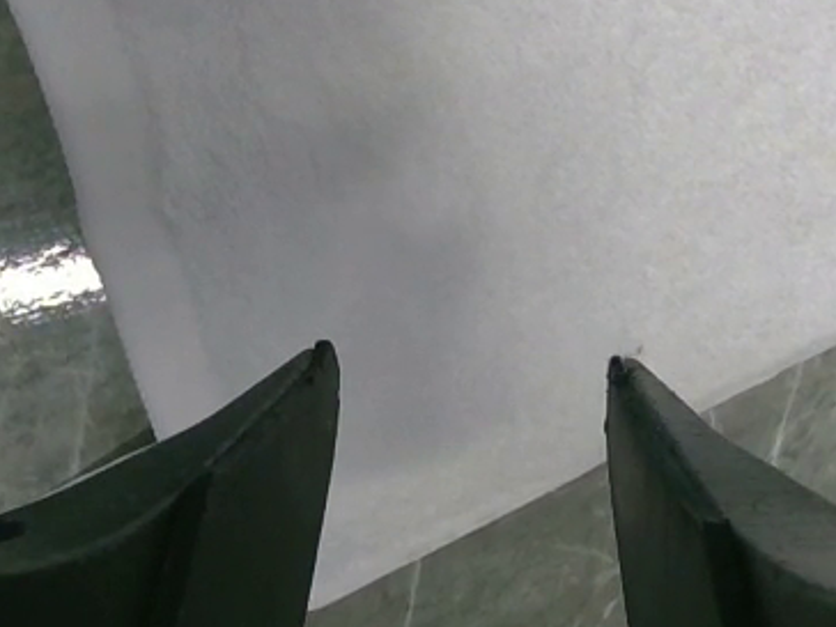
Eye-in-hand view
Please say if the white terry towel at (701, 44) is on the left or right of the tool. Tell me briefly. The white terry towel at (701, 44) is positioned to the gripper's right.
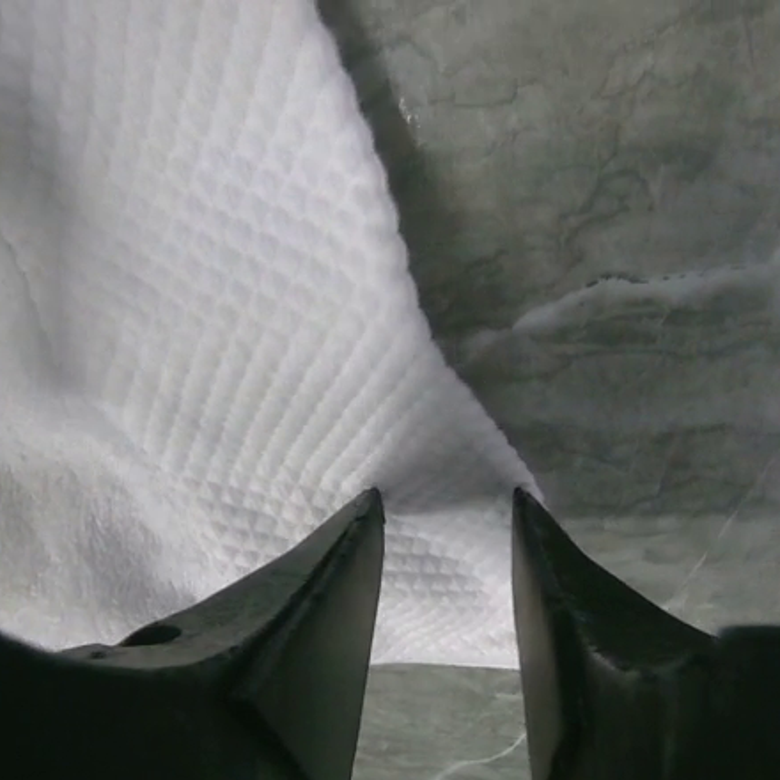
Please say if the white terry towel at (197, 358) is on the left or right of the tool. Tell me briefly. The white terry towel at (197, 358) is positioned to the gripper's left.
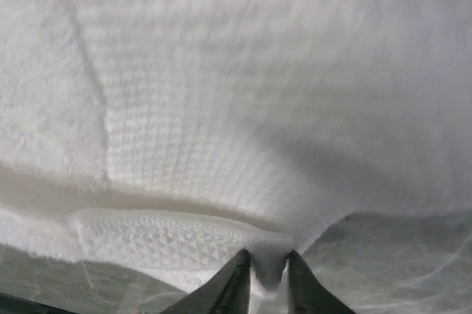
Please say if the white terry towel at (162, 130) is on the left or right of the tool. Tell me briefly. The white terry towel at (162, 130) is positioned to the gripper's left.
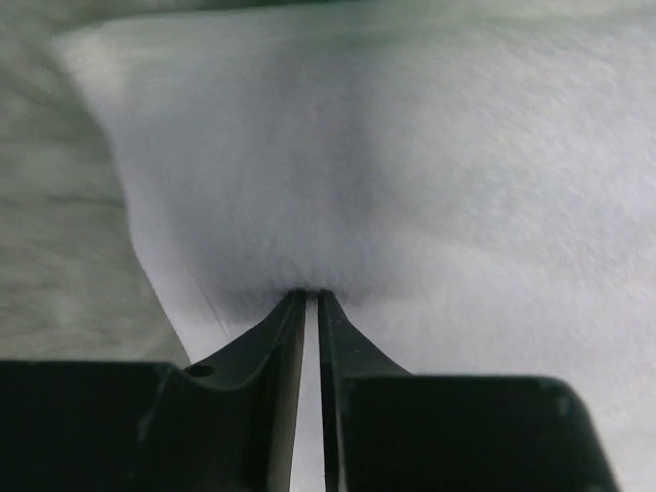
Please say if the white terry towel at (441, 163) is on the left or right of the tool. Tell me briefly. The white terry towel at (441, 163) is positioned to the gripper's right.
